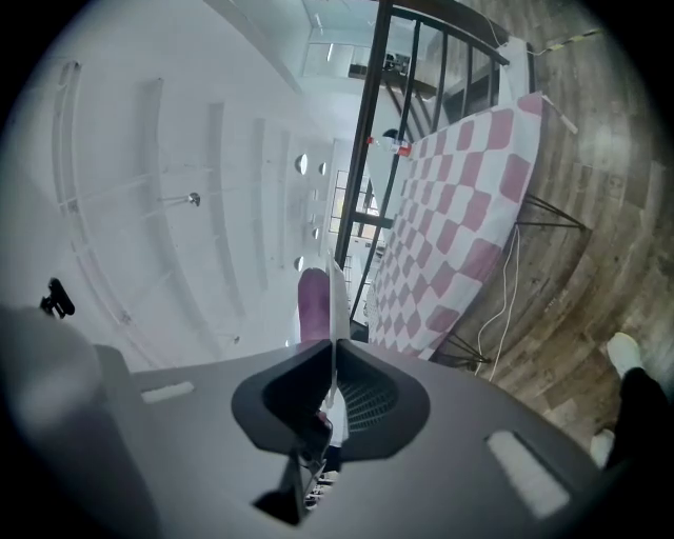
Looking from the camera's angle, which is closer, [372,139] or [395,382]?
[395,382]

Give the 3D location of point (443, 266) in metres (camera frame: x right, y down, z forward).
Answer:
(0.277, 0.000, 0.368)

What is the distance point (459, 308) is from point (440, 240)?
0.624 ft

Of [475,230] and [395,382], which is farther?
[475,230]

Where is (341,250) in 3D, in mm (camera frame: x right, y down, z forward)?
(33, -114, 1060)

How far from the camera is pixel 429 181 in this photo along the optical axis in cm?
48.3

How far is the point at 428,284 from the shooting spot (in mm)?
429

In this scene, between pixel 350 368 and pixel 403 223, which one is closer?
pixel 350 368

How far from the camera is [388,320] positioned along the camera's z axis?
2.270 ft

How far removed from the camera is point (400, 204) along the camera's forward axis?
0.77 metres

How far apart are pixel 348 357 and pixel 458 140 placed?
0.57 meters

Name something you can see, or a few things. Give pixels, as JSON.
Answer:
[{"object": "eggplant", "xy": [311, 304]}, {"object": "plate", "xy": [338, 300]}]

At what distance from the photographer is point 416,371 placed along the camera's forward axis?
6.6cm

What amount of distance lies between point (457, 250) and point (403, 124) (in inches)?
32.04

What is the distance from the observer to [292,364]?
0.07 metres

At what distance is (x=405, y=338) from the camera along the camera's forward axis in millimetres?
490

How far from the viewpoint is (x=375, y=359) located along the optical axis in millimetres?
78

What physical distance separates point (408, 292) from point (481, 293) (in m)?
0.81
